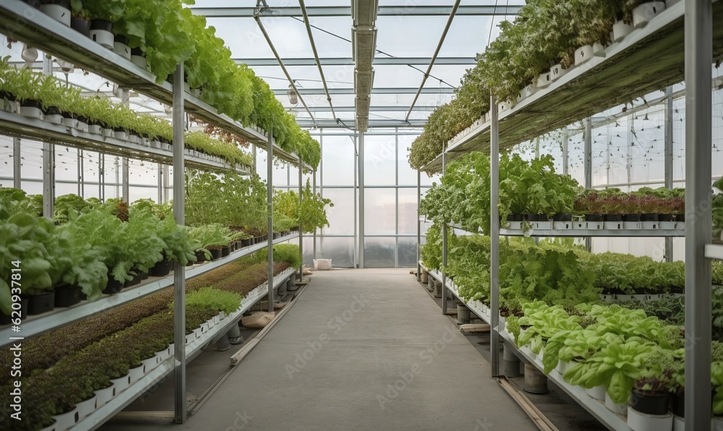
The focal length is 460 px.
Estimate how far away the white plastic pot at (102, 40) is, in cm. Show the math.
Edge pixels: (89, 31), (114, 43)
Real size: about 14.3 cm
Apparent size = sqrt((114 - 89)^2 + (43 - 31)^2) = 28 px
Depth = focal length * real size / apparent size = 460 * 14.3 / 28 = 234.9 cm
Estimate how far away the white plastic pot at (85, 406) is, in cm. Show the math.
Edge pixels: (75, 409), (96, 401)
Real size: about 11.1 cm
Apparent size = sqrt((96 - 75)^2 + (409 - 401)^2) = 22 px
Depth = focal length * real size / apparent size = 460 * 11.1 / 22 = 232.1 cm
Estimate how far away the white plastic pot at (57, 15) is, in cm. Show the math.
Edge pixels: (40, 5), (70, 20)
Real size: about 15.3 cm
Apparent size = sqrt((70 - 40)^2 + (20 - 5)^2) = 34 px
Depth = focal length * real size / apparent size = 460 * 15.3 / 34 = 207.0 cm
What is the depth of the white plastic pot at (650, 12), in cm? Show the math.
Edge pixels: (632, 25), (663, 1)
Real size: about 17.2 cm
Apparent size = sqrt((663 - 632)^2 + (25 - 1)^2) = 39 px
Depth = focal length * real size / apparent size = 460 * 17.2 / 39 = 202.9 cm
